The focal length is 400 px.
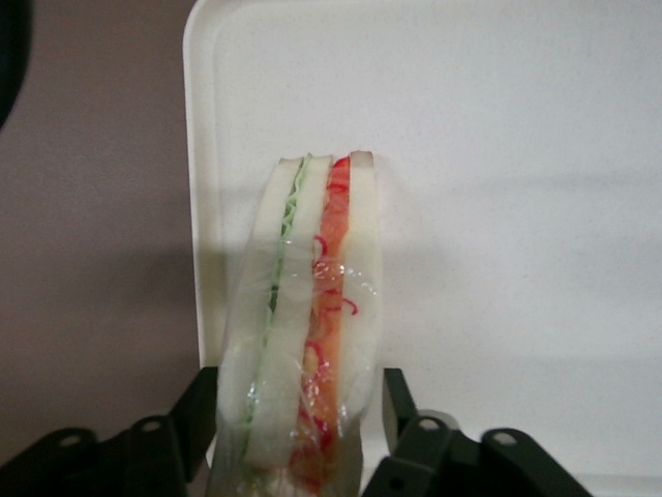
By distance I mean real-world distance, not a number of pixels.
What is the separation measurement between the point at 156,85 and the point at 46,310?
13.9 cm

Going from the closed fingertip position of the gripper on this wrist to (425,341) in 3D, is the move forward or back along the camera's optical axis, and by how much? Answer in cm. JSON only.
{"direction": "forward", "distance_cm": 4.1}

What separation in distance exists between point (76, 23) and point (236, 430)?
0.217 m

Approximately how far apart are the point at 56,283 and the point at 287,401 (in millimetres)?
174

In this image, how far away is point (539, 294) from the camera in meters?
0.198

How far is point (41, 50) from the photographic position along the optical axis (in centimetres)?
20.8

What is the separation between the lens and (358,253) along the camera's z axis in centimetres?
15.5

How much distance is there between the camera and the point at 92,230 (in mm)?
216

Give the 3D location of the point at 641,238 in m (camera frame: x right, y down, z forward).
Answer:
(0.148, -0.007, 0.191)

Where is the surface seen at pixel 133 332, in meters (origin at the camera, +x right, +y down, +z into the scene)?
(-0.110, 0.044, 0.220)

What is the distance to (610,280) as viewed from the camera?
0.637ft

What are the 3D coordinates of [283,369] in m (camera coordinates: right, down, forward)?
(-0.016, 0.036, 0.126)

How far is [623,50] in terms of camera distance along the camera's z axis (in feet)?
0.600

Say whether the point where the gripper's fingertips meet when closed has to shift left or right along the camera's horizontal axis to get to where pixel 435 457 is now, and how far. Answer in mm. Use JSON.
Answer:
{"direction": "right", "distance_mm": 37}

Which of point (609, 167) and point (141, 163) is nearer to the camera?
point (609, 167)

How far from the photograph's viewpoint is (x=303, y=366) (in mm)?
127

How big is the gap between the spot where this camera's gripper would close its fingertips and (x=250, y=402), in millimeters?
44

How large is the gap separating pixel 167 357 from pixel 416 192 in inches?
6.32

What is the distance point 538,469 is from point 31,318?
0.837 feet

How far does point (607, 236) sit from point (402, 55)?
0.431 ft

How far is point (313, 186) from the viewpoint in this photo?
6.99 inches

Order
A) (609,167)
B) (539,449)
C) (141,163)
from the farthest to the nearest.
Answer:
1. (141,163)
2. (609,167)
3. (539,449)

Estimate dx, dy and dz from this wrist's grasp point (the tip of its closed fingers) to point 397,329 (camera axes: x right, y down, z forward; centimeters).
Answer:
(4.5, -1.4, 4.2)

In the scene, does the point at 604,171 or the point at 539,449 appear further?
the point at 604,171

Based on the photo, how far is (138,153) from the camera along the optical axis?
209 mm

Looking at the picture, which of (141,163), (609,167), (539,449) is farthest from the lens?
(141,163)

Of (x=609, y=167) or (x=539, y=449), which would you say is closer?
(x=539, y=449)
